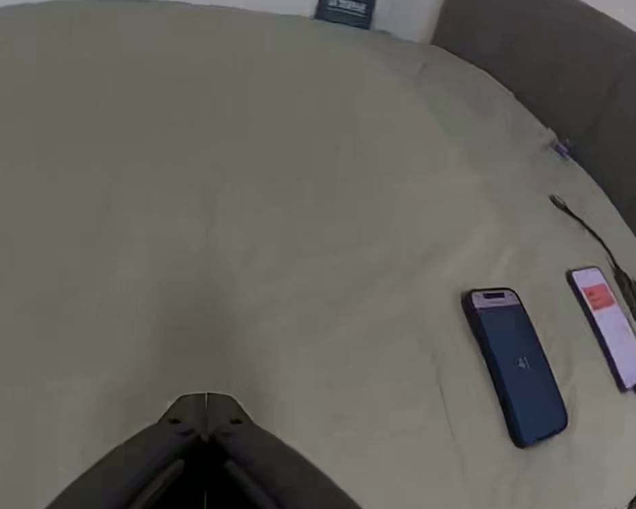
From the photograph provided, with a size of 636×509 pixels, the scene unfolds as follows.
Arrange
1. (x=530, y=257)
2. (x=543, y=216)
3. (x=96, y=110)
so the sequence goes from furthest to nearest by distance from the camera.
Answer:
(x=543, y=216) > (x=530, y=257) > (x=96, y=110)

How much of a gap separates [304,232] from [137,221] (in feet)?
0.47

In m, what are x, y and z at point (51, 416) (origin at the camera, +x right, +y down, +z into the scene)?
(-0.148, 0.100, 0.175)

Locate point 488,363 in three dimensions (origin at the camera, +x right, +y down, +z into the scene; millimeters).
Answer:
(148, 91, 308)

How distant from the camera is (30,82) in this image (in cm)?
37.1

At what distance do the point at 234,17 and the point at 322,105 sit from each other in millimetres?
465

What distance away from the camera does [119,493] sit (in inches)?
2.27

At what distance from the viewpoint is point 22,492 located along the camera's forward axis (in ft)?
0.46

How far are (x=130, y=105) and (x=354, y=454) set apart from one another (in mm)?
417

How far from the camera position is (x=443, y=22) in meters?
0.97

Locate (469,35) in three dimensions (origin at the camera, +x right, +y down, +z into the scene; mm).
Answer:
(432, -547, 880)

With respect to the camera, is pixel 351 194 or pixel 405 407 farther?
pixel 351 194

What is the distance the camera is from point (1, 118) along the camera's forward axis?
1.018ft

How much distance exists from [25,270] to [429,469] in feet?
1.04

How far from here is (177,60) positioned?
507mm

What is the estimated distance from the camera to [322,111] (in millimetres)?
493

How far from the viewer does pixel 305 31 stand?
0.78 metres

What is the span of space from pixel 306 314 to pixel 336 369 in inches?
1.82

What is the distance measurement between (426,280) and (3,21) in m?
0.91

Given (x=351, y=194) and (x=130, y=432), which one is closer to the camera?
(x=130, y=432)

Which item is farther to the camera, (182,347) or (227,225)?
(227,225)

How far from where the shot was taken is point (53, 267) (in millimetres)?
232

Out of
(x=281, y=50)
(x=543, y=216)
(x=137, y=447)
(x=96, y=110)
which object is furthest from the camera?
(x=281, y=50)
